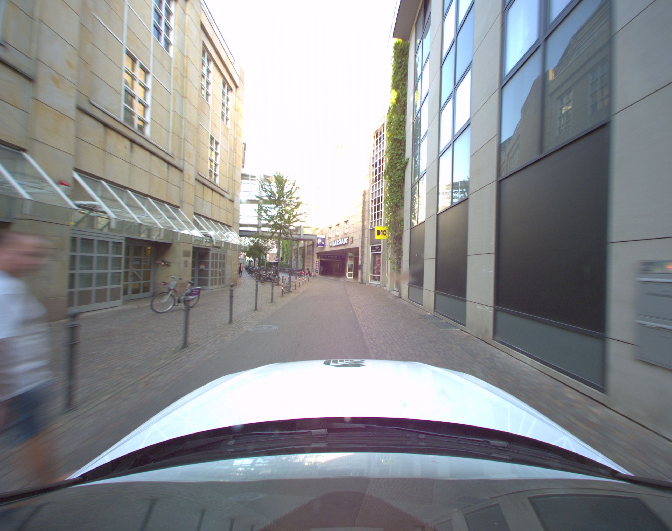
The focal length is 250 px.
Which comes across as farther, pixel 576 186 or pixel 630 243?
pixel 576 186

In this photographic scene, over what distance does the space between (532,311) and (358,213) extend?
20005 mm

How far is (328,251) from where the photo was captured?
1263 inches

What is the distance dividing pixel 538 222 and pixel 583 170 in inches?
34.0

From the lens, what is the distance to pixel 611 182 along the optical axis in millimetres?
2693

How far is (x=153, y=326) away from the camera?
6.09m

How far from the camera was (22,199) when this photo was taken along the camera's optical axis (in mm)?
5644

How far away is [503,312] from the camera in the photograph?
4.48 metres

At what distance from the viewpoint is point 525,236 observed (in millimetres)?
3980

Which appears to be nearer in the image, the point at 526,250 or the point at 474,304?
the point at 526,250

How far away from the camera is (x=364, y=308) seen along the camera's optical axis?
881 cm

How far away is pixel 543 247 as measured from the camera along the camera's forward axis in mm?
3607

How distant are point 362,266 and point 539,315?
1809 cm

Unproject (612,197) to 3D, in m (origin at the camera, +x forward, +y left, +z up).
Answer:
(2.68, -2.90, 0.70)

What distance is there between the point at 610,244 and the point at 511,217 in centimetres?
176

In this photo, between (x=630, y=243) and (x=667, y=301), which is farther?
(x=630, y=243)

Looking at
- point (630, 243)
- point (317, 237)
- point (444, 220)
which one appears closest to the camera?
point (630, 243)

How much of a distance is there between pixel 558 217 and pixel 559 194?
0.31 m

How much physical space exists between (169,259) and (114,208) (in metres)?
3.28

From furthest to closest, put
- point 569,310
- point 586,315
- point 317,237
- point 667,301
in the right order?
point 317,237 > point 569,310 > point 586,315 > point 667,301

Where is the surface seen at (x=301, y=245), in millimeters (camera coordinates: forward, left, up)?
(44728, 7005, 3243)

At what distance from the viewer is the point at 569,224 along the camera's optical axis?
322 centimetres

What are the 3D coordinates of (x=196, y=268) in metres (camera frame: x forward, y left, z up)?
(14.09, 8.11, -0.26)
